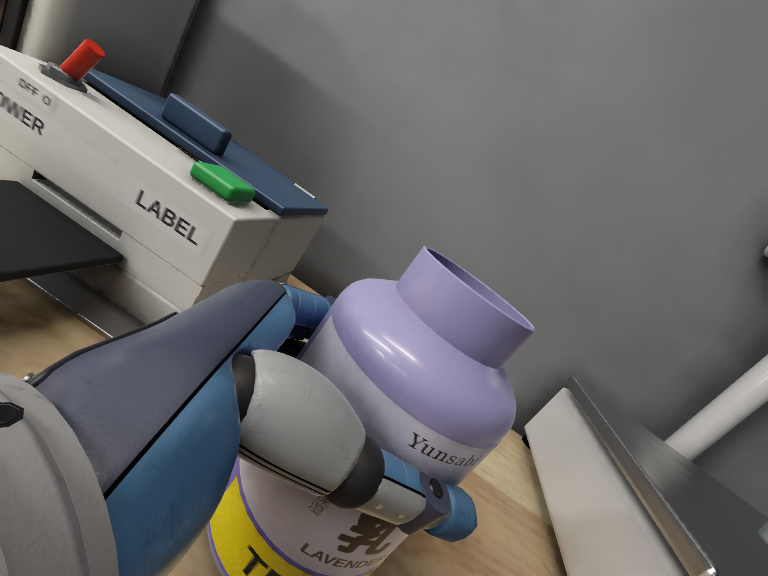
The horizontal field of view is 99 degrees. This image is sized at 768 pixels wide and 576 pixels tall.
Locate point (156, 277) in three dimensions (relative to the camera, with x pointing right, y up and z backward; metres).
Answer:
(-0.138, 0.006, -0.200)

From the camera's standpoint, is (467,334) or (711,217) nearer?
(467,334)

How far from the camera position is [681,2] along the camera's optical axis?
0.32 m

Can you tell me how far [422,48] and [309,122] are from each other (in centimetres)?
15.1

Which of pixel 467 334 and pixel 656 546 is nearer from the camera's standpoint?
pixel 467 334

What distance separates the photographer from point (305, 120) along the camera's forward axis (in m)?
0.40

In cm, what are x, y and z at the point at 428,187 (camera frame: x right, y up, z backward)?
(5.3, 12.0, -39.2)

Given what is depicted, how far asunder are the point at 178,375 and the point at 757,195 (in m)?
0.53

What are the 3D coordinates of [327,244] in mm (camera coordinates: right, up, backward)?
(-73, 56, -427)

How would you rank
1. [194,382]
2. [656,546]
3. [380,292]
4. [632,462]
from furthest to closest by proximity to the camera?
[632,462] > [656,546] > [380,292] > [194,382]

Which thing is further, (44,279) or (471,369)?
(44,279)

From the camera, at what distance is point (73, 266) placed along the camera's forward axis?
171mm

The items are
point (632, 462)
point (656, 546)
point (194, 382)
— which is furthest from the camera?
point (632, 462)

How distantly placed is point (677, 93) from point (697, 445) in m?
0.38

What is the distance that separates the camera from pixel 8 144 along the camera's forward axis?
195mm

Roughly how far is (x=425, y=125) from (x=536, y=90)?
0.12 metres

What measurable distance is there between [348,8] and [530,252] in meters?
0.34

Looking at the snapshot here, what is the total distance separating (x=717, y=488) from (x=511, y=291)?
26.6 centimetres

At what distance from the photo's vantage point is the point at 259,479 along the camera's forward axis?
0.392 ft

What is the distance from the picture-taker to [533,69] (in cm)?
34.9

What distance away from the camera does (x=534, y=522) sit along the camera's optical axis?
0.28 meters

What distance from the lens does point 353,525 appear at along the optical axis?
109 millimetres

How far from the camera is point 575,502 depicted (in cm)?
26.6
